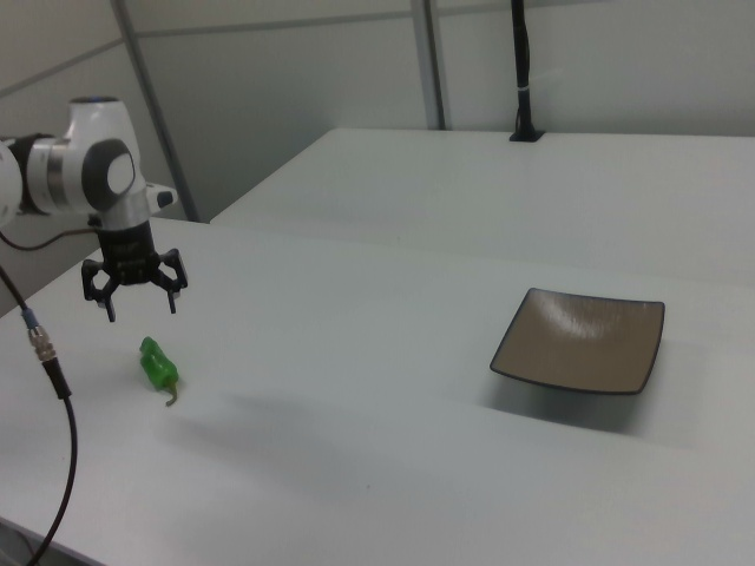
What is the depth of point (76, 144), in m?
0.91
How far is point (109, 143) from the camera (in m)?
0.94
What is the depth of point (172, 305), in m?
1.14
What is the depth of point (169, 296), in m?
1.13
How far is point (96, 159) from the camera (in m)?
0.90
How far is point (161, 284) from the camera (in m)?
1.12
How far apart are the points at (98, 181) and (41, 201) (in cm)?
7.9
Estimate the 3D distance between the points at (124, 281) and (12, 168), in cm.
41.2
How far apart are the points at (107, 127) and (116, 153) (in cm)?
4.6
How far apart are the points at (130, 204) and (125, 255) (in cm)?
8.1
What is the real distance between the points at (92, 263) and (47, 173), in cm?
22.4
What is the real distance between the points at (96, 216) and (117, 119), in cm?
14.6
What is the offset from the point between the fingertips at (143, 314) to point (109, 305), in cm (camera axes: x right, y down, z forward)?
-4.3, -1.4, -3.2
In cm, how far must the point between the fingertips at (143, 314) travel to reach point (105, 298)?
6.6
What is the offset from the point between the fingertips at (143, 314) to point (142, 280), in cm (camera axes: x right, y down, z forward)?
1.2, -5.5, -4.1
